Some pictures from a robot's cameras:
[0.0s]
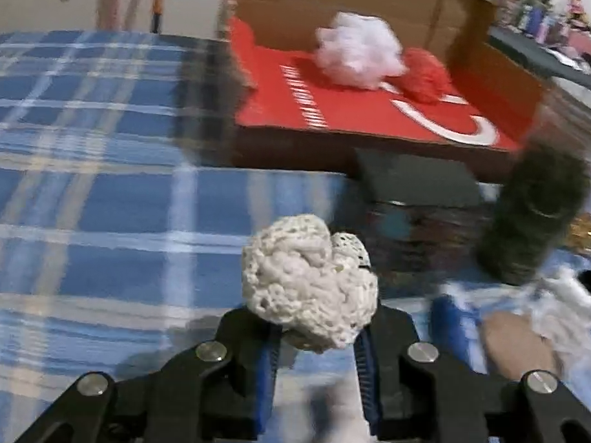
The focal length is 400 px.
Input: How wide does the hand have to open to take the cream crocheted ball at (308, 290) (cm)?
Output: 3.4
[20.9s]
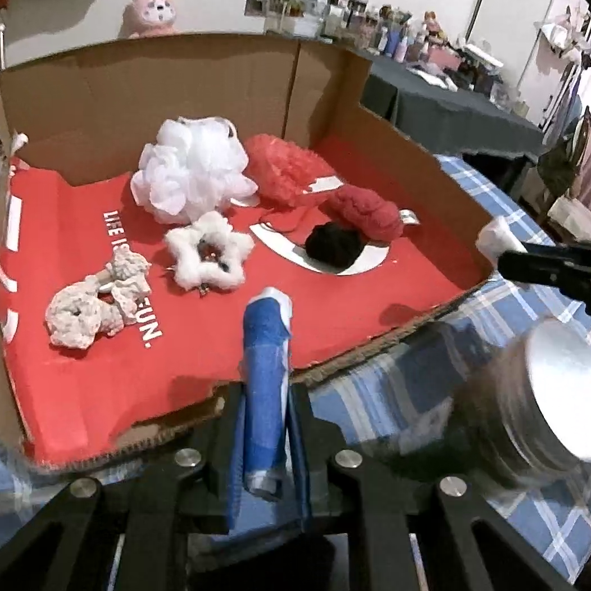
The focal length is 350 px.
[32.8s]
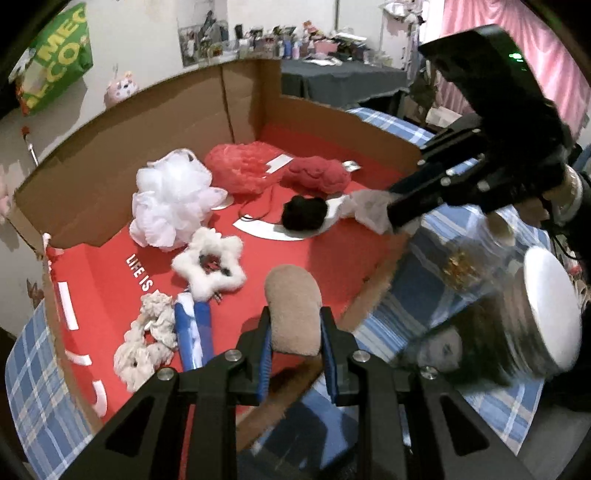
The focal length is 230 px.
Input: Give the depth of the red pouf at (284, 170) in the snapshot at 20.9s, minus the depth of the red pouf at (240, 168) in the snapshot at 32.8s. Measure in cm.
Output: 6.6
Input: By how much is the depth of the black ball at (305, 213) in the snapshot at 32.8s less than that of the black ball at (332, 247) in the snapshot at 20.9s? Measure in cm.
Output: 5.4
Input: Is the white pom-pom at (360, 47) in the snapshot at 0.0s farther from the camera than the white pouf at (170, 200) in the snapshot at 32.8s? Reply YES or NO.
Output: YES
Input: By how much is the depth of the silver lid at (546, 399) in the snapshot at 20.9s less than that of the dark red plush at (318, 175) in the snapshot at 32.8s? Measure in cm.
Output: 15.3
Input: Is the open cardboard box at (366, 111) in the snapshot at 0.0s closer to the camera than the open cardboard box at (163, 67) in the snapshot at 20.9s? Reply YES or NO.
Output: NO
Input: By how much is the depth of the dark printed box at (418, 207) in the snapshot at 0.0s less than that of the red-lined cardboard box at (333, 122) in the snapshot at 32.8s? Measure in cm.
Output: 7.8
